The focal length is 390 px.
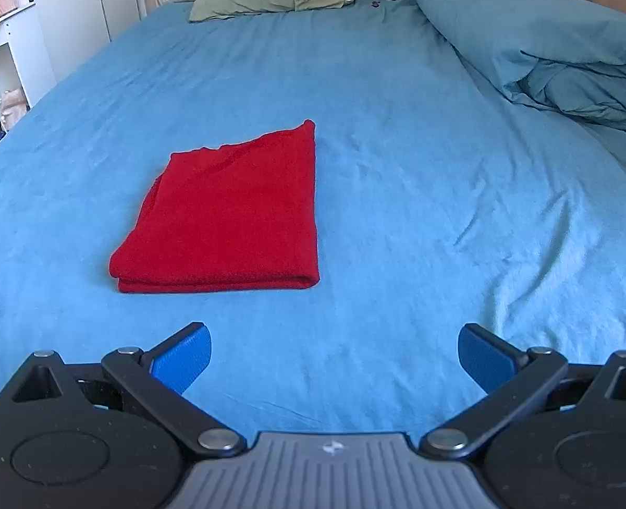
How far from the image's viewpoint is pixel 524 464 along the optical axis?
4.8cm

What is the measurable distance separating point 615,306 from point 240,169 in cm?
51.3

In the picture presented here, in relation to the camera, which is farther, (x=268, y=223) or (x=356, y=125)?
(x=356, y=125)

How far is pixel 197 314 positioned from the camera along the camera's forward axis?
1.285 ft

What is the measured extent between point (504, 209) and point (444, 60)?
0.57 meters

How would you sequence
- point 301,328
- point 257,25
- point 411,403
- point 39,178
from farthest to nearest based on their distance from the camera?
point 257,25
point 39,178
point 301,328
point 411,403

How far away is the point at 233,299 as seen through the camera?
404 millimetres

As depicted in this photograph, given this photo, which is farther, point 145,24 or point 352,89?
point 145,24

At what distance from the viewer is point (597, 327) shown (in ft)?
1.07

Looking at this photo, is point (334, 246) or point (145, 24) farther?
point (145, 24)

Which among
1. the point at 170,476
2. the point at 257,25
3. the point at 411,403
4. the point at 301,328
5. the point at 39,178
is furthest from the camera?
the point at 257,25

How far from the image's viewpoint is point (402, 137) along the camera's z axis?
0.59m

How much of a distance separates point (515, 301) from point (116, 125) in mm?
806

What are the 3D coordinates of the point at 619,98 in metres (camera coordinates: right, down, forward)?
(0.620, -0.315, 0.553)

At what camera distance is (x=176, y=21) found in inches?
54.69

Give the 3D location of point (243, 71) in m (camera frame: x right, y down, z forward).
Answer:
(-0.179, -0.458, 0.884)

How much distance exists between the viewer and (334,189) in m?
0.51

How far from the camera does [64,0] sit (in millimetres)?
1027

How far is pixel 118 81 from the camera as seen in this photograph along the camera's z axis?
37.03 inches

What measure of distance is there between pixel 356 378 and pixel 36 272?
44.9 centimetres

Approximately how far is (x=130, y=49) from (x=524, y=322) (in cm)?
146.3

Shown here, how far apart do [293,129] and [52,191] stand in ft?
1.46

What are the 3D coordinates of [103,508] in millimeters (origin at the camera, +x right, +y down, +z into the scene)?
(-30, 36, 40)
